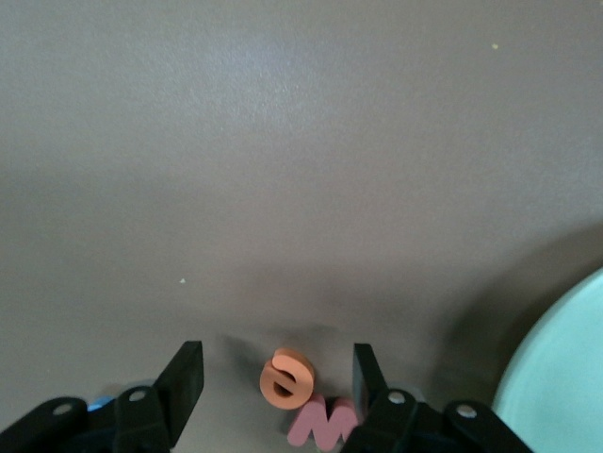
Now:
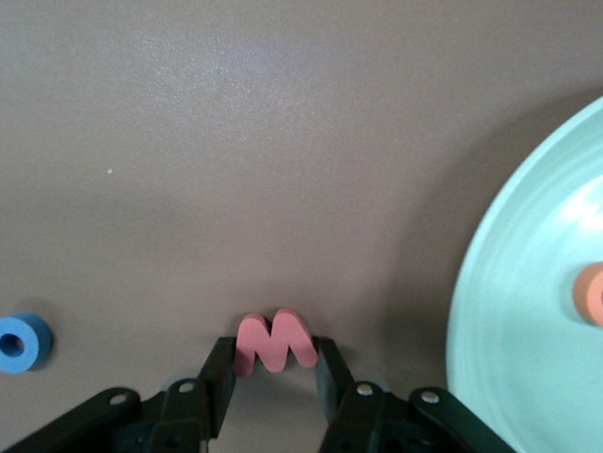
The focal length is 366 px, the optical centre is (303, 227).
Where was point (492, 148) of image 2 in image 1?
[526, 270]
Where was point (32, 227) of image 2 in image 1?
[114, 326]
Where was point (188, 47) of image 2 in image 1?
[252, 173]
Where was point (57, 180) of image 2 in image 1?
[136, 286]
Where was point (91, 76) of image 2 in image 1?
[165, 196]
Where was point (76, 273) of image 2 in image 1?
[153, 366]
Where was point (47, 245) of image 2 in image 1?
[127, 341]
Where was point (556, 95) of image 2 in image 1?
[587, 224]
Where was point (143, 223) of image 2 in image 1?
[212, 325]
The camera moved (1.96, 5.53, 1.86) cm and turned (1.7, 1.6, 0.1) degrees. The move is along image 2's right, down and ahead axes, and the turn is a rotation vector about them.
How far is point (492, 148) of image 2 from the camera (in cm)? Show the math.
Match in image 1: (526, 270)
Lens distortion: small
Corrected for the turn = (526, 270) rotated by (-1.7, -1.6, -0.1) degrees = (513, 280)
Shift in y = 280 - 148 = 132 px
Pixels from centre = 280 - 227 = 53 px
Depth = (focal length * move down - pixels from centre * move ahead) / shift = (366 * 5.53 - 53 * 1.86) / 132 = (2023.98 - 98.58) / 132 = 1925.4 / 132 = 14.6 cm
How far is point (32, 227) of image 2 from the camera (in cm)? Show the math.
Match in image 1: (114, 326)
Lens distortion: small
Corrected for the turn = (114, 326) rotated by (-1.7, -1.6, -0.1) degrees = (99, 340)
Shift in y = 340 - 227 = 113 px
Pixels from centre = 340 - 227 = 113 px
Depth = (focal length * move down - pixels from centre * move ahead) / shift = (366 * 5.53 - 113 * 1.86) / 113 = (2023.98 - 210.18) / 113 = 1813.8 / 113 = 16.1 cm
